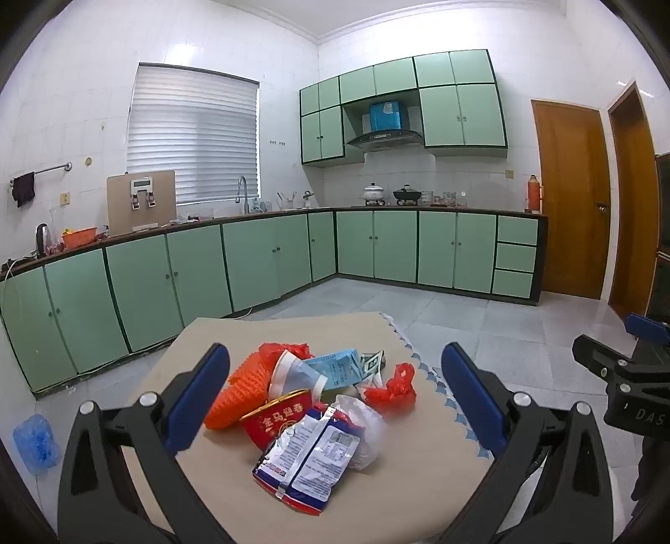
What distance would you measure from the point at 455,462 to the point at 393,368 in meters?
0.23

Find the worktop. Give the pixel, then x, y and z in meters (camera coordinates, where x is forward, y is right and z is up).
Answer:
(419, 481), at (0.218, 0.097, -0.245)

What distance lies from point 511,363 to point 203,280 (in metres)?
2.02

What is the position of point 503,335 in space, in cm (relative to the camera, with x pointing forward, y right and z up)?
(140.8, 110.2, -40.2)

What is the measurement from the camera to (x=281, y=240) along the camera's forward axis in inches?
86.04

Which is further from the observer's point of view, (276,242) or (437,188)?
(437,188)

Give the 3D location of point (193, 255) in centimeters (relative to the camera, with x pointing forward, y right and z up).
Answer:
(154.7, -97.1, 13.3)

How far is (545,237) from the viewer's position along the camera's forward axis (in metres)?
1.60

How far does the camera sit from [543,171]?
1823 mm

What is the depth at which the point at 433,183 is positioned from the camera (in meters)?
2.57

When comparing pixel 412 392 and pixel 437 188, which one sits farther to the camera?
pixel 437 188

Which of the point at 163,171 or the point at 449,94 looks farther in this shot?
the point at 449,94

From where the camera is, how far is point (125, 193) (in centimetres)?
121.8

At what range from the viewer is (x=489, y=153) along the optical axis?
199.2 cm

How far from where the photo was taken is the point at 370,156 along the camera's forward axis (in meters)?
2.92

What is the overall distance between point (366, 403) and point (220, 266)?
5.438ft

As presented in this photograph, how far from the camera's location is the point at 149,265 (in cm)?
128.8

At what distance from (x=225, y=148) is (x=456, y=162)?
2397mm
